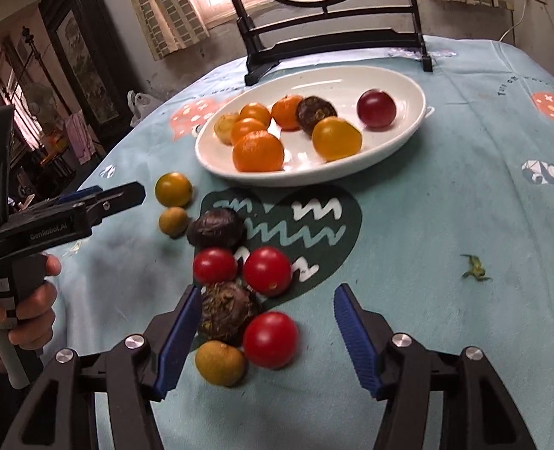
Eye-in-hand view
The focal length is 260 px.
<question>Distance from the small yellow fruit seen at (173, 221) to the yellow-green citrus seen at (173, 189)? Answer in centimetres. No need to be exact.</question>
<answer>4 centimetres.</answer>
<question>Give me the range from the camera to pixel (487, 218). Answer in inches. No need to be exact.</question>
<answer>6 inches.</answer>
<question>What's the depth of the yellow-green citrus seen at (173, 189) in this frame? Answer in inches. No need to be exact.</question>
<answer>10 inches.</answer>
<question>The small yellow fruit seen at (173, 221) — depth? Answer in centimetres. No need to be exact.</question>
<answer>22 centimetres.</answer>
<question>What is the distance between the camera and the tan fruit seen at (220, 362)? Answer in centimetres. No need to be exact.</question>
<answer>12 centimetres.</answer>
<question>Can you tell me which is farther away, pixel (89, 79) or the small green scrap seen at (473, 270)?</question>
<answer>Pixel (89, 79).</answer>
